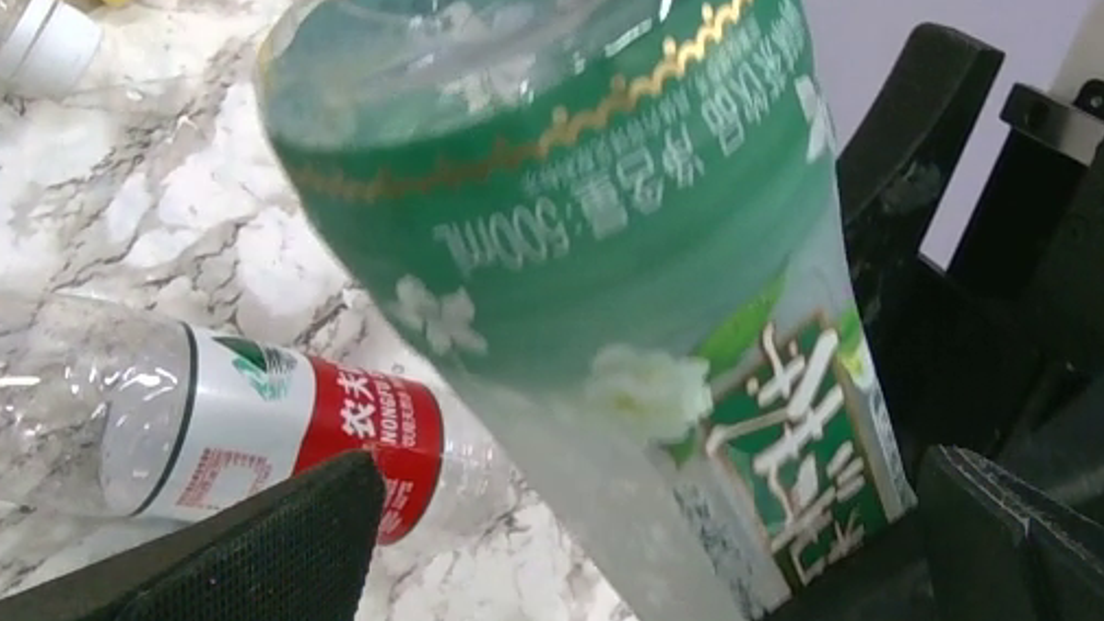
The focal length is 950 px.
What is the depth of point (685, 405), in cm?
11.6
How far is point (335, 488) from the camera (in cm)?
13.4
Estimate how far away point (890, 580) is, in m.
0.147
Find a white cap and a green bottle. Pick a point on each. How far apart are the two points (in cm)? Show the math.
White cap: pixel (44, 55), depth: about 29.2 cm
Green bottle: pixel (545, 108), depth: about 8.5 cm
Difference across the image: about 20.1 cm
Depth difference = 29.2 - 8.5 = 20.7 cm
Straight-line distance = sqrt(difference across the image^2 + depth difference^2) = sqrt(20.1^2 + 20.7^2) = 28.9 cm
